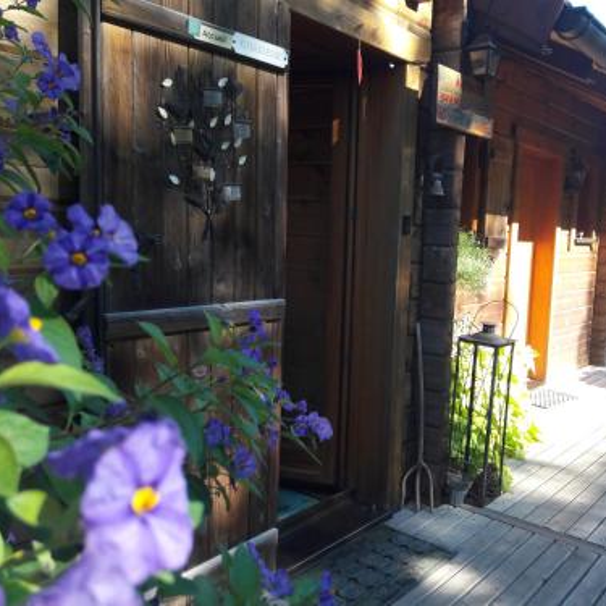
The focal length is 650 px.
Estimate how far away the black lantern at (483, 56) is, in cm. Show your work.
Edges: (483, 34), (483, 78)
True size ≈ 22.4 cm
Size in the image = 78 − 34 = 44 px
Distance = focal length × true size ÷ size in the image = 650 × 22.4 ÷ 44 = 330.9 cm
